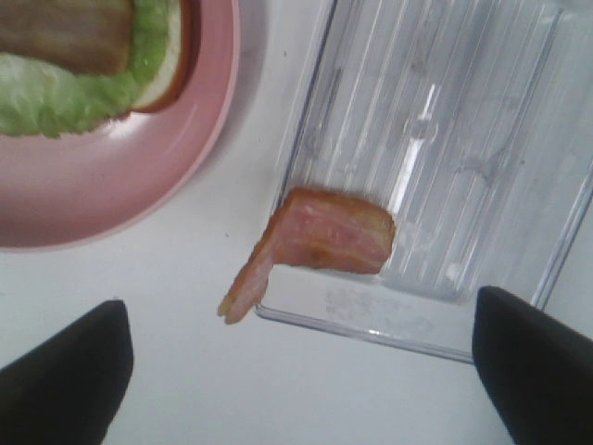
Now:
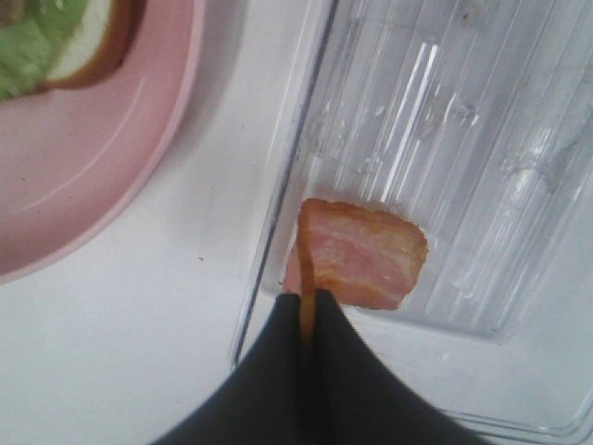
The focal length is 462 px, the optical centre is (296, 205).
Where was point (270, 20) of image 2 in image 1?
[279, 67]
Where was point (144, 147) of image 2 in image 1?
[193, 153]
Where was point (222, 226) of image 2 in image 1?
[245, 212]
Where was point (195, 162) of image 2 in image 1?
[226, 165]
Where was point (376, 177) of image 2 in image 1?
[356, 175]
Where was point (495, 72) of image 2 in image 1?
[438, 100]
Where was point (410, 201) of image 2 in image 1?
[383, 193]
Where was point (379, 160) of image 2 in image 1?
[358, 163]
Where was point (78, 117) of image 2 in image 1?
[148, 133]
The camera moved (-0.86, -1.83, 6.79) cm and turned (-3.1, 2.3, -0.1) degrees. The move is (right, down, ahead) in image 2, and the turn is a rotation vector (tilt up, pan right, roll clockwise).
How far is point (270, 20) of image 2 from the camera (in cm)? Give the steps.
Match in image 1: (279, 67)
Lens distortion: small
Corrected for the turn = (279, 67) rotated by (3.1, -2.3, 0.1) degrees = (260, 39)
Shift in y = 39 - 20 = 19 px
Pixels from centre = 39 - 205 = -166 px
Depth = (focal length · move down - pixels from centre · move ahead) / shift = (462 · (-1.83) - (-166) · 6.79) / 19 = (-845.46 - (-1127.14)) / 19 = 281.68 / 19 = 14.8 cm
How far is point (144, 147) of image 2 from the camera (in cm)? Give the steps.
Match in image 1: (193, 153)
Lens distortion: small
Corrected for the turn = (193, 153) rotated by (3.1, -2.3, 0.1) degrees = (173, 127)
Shift in x = 173 - 144 = 29 px
Pixels from centre = 173 - 296 = -123 px
Depth = (focal length · move right - pixels from centre · move ahead) / shift = (462 · (-0.86) - (-123) · 6.79) / 29 = (-397.32 - (-835.17)) / 29 = 437.85 / 29 = 15.1 cm
